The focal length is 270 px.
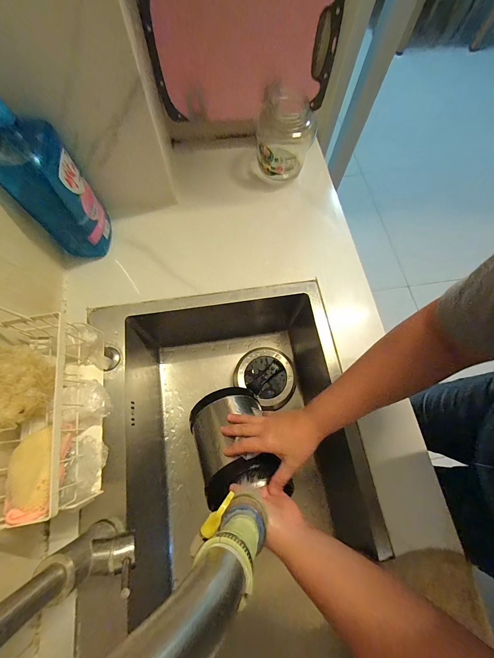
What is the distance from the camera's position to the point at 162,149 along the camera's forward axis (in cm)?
48.6

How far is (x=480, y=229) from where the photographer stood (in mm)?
1120

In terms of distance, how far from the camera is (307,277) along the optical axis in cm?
60.5

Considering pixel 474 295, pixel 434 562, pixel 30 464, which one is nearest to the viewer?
pixel 474 295

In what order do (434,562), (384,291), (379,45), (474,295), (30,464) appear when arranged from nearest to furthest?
(474,295) → (30,464) → (434,562) → (379,45) → (384,291)

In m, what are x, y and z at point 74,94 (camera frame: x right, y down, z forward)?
(-0.258, -0.351, 0.403)

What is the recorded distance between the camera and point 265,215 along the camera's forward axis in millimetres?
605

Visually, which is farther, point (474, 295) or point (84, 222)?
point (84, 222)

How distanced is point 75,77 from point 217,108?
299 millimetres

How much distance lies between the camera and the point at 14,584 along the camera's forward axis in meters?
0.314

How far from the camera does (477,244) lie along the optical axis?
1.182 metres

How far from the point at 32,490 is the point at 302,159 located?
715 millimetres

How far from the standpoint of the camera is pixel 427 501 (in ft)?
1.377

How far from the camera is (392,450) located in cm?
44.1

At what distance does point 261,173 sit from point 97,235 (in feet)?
1.257

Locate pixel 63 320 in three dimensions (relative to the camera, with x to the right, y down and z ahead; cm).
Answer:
(-23.6, -1.1, 34.7)

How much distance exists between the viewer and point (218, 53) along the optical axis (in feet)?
1.624

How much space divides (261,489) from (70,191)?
1.768 feet

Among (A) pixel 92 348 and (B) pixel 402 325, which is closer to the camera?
(B) pixel 402 325

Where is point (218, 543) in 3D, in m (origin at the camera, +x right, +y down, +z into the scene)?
(-0.016, 0.119, 0.149)

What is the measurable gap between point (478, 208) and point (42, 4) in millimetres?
1348

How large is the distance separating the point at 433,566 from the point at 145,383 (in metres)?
0.591

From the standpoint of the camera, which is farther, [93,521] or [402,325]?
[93,521]
